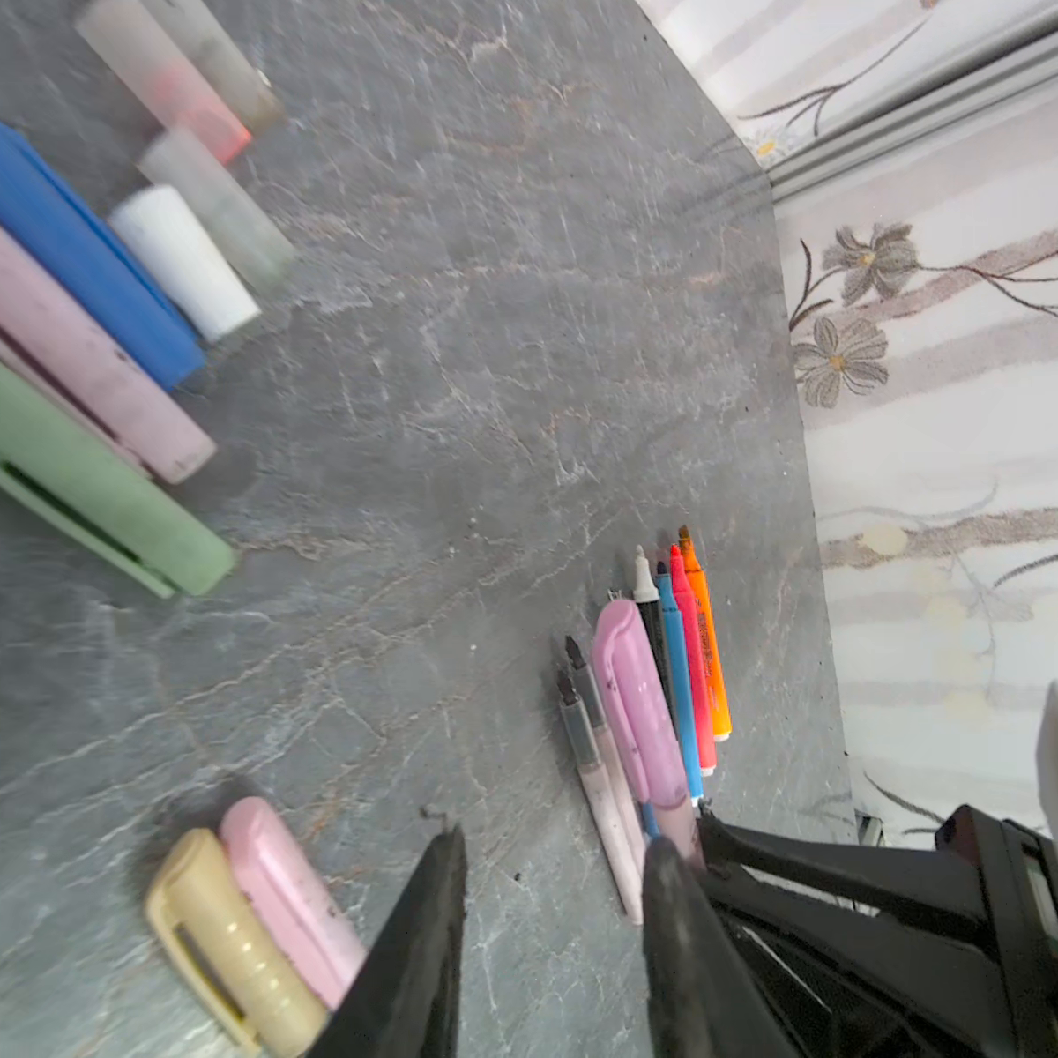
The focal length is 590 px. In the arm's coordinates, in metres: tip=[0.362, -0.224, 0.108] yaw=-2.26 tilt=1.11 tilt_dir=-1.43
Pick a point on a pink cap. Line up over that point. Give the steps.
Pink cap: at (299, 912)
Where the gripper would land: (281, 805)
Error right in the image ~ 0.006 m
Error up in the image ~ -0.023 m
Image right, in the arm's axes = (cos(yaw), sin(yaw)) = (cos(-2.26), sin(-2.26)) = (-0.636, -0.772)
Image up, in the arm's axes = (-sin(yaw), cos(yaw)) = (0.772, -0.636)
Move = error right * image right + error up * image up = 0.006 * (-0.636, -0.772) + (-0.023) * (0.772, -0.636) = (-0.022, 0.010) m
New position = tip + move = (0.362, -0.224) + (-0.022, 0.010) = (0.340, -0.214) m
Length of the move = sqrt((-0.022)**2 + 0.010**2) = 0.024 m
Lined up before moving (within 0.02 m)? 0.024 >= 0.02, so no
